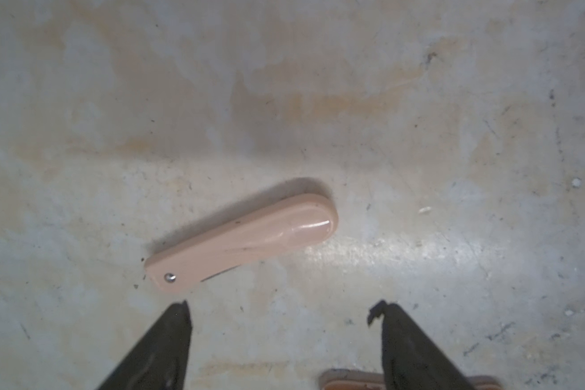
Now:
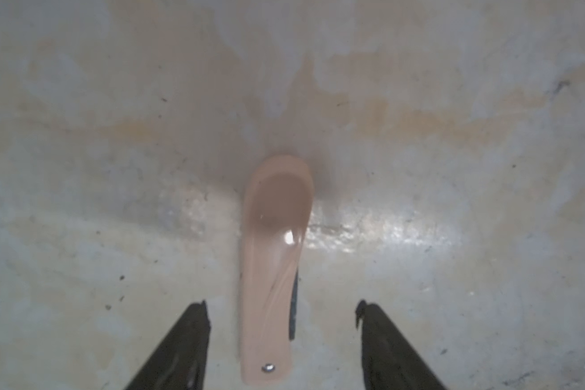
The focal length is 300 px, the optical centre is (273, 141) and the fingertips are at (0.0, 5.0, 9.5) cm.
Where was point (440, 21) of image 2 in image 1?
[322, 32]
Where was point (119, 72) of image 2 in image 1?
[123, 107]
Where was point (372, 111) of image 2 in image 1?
[292, 102]
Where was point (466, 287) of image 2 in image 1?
[414, 238]
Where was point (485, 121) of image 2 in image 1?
[380, 94]
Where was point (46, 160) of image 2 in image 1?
[86, 175]
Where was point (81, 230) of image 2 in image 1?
[112, 224]
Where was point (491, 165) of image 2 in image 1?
[396, 128]
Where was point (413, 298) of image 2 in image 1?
[370, 254]
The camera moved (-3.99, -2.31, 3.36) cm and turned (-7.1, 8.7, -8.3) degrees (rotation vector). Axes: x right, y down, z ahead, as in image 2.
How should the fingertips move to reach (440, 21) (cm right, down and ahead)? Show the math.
Same point in image 1: (322, 32)
Lens distortion: small
Corrected for the turn = (322, 32) rotated by (7.1, -8.7, 8.3) degrees = (296, -4)
Shift in x = 296 - 440 = -144 px
Pixels from centre = 296 - 273 = 23 px
Depth = (focal length × move right - pixels from centre × move ahead) / shift = (300 × (-3.99) - 23 × 3.36) / (-144) = (-1197 - 77.28) / (-144) = -1274.28 / (-144) = 8.8 cm
Right of the camera ≈ 4.9 cm
Down from the camera ≈ -3.4 cm
Offset = (right, down, depth) - fingertips = (4.9, -3.4, 8.8) - (0.0, 5.0, 9.5) = (4.9, -8.4, -0.7) cm
Between the fingers? no
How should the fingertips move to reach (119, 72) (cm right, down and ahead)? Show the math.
Same point in image 1: (123, 107)
Lens distortion: small
Corrected for the turn = (123, 107) rotated by (7.1, -8.7, 8.3) degrees = (66, 36)
Shift in x = 66 - 119 = -53 px
Pixels from centre = 66 - 273 = -207 px
Depth = (focal length × move right - pixels from centre × move ahead) / shift = (300 × (-3.99) - (-207) × 3.36) / (-53) = (-1197 - (-695.52)) / (-53) = -501.48 / (-53) = 9.5 cm
Right of the camera = (x - centre x) × depth / focal length = (119 - 273) × 9.5 / 300 = -4.9 cm
Down from the camera = (y - centre y) × depth / focal length = (72 - 141) × 9.5 / 300 = -2.2 cm
Offset = (right, down, depth) - fingertips = (-4.9, -2.2, 9.5) - (0.0, 5.0, 9.5) = (-4.9, -7.2, 0.0) cm
Between the fingers? no
